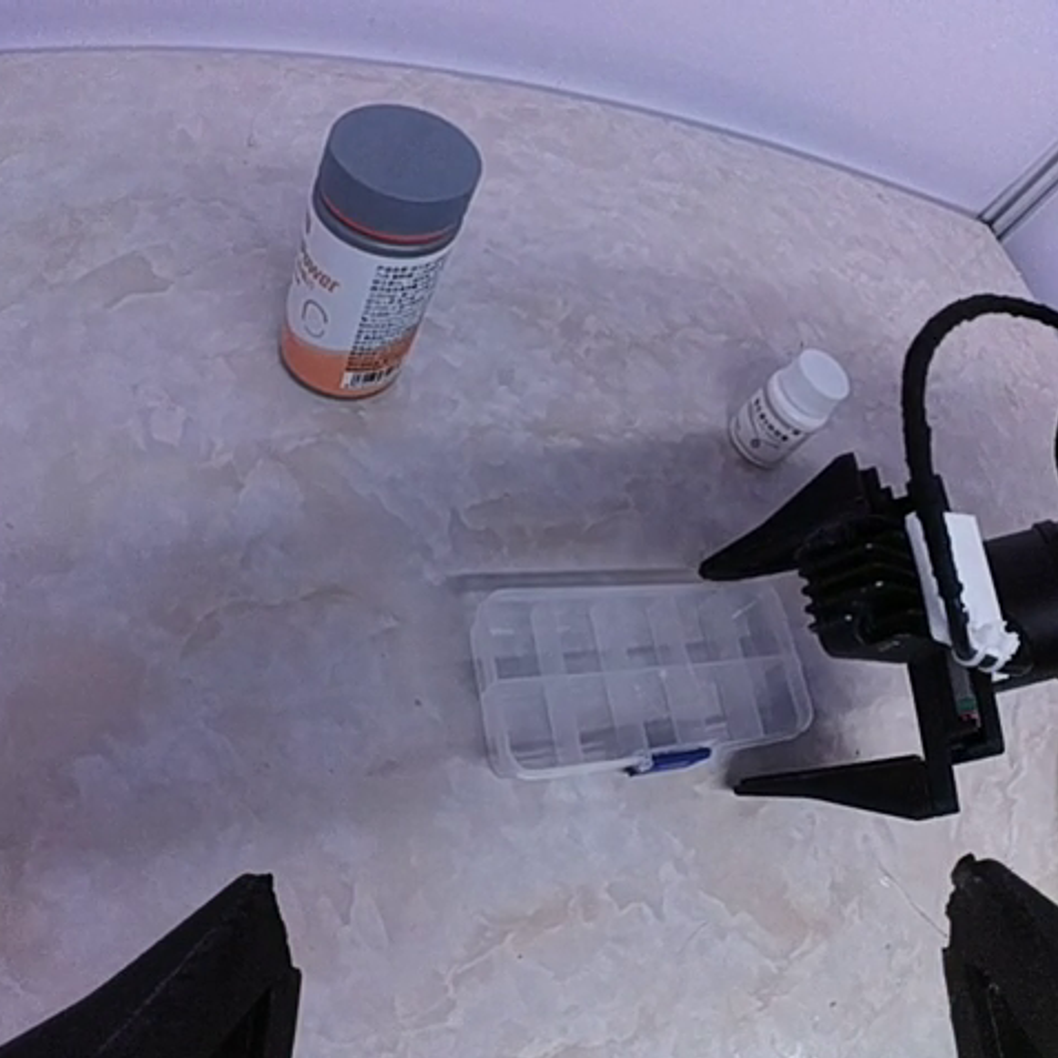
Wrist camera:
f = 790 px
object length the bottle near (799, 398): 6 cm
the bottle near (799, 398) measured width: 3 cm
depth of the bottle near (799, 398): 34 cm
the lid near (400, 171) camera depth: 22 cm
